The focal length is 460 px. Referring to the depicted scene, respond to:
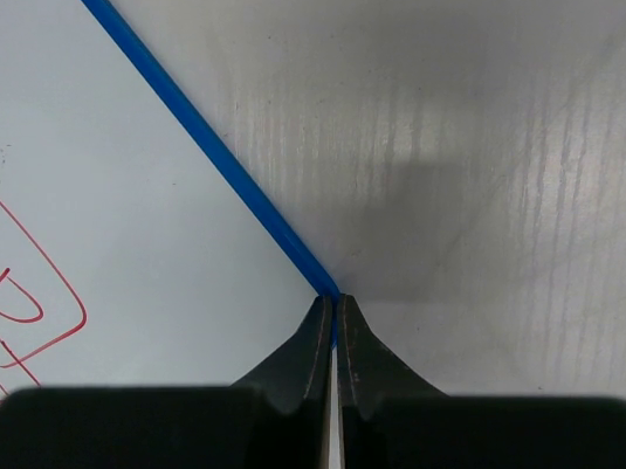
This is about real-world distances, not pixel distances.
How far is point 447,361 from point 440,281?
2.8 centimetres

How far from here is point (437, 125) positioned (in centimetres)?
13.4

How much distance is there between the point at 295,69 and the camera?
0.470ft

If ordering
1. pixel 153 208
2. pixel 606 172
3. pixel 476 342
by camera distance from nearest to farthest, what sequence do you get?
pixel 606 172 < pixel 476 342 < pixel 153 208

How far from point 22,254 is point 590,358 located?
0.213 metres

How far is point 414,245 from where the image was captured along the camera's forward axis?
14.3 centimetres

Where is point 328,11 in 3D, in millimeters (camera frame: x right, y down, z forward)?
(5, -66, 137)

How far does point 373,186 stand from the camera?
0.143m

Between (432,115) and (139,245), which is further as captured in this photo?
(139,245)

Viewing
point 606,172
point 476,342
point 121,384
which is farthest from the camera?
point 121,384

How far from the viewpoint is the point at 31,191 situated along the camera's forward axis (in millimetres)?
183

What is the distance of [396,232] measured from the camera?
14.4 centimetres

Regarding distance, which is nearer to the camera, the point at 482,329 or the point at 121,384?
the point at 482,329

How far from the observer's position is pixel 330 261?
0.152m

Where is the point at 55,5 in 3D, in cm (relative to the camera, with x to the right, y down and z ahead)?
(-8.8, -7.8, 16.3)

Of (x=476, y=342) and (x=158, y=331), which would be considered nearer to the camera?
(x=476, y=342)

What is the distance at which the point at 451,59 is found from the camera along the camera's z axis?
0.129m

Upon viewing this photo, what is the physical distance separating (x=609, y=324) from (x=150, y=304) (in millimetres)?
158

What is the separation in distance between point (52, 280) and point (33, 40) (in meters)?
0.090

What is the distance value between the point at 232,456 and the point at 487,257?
0.121 m

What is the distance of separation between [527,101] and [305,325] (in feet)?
0.284

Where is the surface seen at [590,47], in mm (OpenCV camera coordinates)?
(73, -49, 118)

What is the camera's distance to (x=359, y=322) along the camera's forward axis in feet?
0.386
